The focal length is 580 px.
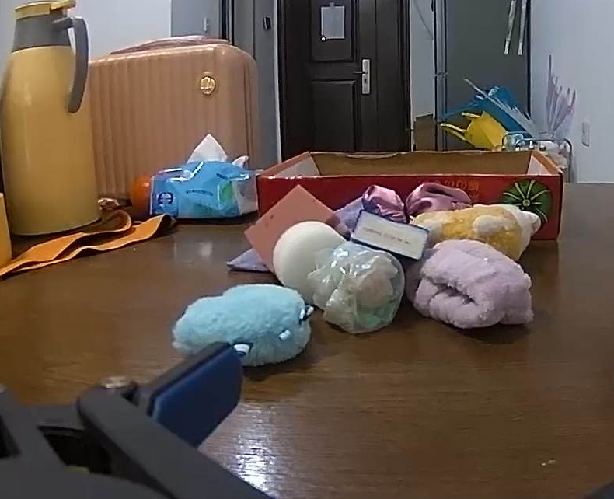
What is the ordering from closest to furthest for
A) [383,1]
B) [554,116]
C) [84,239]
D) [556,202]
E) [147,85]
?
[556,202] → [84,239] → [147,85] → [554,116] → [383,1]

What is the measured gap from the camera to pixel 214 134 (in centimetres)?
84.3

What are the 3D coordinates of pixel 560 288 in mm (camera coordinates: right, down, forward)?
(204, 34, 437)

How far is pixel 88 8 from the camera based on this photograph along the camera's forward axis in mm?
2970

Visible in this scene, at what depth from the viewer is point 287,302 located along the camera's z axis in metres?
0.37

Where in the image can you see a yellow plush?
(478, 228)

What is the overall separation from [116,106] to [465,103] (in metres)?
2.69

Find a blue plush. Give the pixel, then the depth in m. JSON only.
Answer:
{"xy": [245, 322], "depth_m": 0.345}

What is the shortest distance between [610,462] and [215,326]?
231mm

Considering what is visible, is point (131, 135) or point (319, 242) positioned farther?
point (131, 135)

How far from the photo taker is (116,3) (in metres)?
2.94

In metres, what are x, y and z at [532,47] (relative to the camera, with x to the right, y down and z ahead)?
(1.244, -1.148, 2.958)

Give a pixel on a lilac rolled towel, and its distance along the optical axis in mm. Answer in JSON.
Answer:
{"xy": [469, 293], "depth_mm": 366}

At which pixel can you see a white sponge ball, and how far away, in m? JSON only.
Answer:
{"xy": [305, 254], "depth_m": 0.433}

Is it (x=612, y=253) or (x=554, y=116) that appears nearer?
(x=612, y=253)

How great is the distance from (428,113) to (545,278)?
15.308 feet

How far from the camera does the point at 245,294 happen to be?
1.236 ft

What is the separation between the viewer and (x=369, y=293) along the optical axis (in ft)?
1.27

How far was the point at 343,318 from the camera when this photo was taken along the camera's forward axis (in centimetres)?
38.9

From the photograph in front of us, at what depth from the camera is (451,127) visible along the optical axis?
306.8 cm

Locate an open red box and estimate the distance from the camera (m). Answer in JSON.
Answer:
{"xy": [415, 189], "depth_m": 0.583}

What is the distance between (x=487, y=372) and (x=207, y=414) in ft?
0.80
